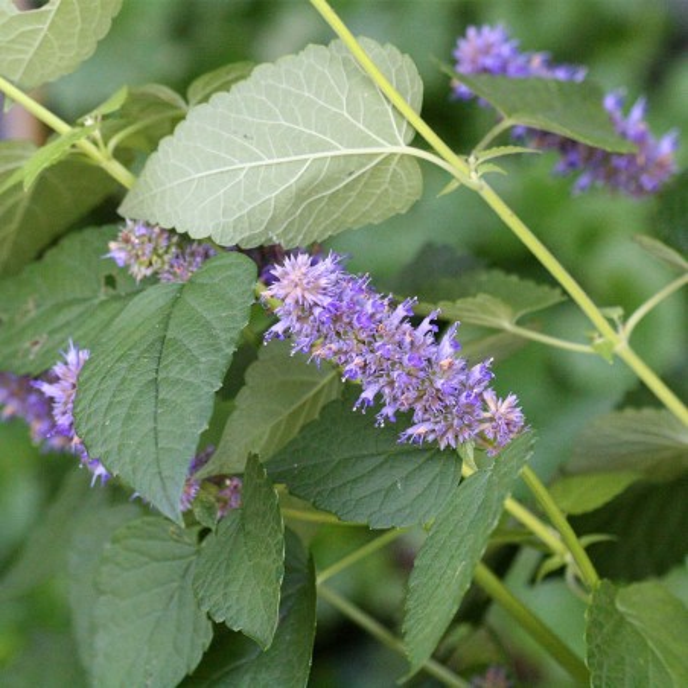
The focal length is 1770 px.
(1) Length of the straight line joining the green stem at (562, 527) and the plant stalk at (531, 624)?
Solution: 47 mm
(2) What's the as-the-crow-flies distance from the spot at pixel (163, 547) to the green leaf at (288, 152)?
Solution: 97 mm
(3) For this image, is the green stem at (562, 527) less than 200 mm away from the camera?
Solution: Nope
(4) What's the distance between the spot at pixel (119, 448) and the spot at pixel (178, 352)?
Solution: 24 mm
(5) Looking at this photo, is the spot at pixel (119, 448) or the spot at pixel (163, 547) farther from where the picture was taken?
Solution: The spot at pixel (163, 547)
